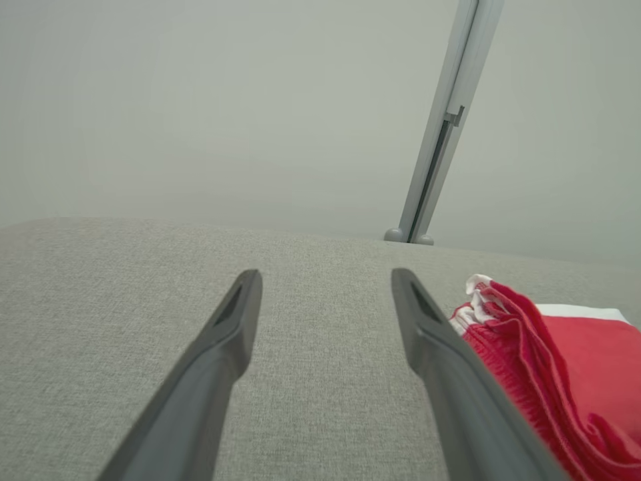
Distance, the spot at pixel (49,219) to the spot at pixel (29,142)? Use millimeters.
394 mm.
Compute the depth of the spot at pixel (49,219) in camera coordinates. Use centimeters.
40.3 cm.
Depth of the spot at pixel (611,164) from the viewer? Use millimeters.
630 mm.
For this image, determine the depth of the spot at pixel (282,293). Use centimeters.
28.3 cm.
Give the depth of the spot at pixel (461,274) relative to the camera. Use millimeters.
346 mm.
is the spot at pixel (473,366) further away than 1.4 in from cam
Yes.
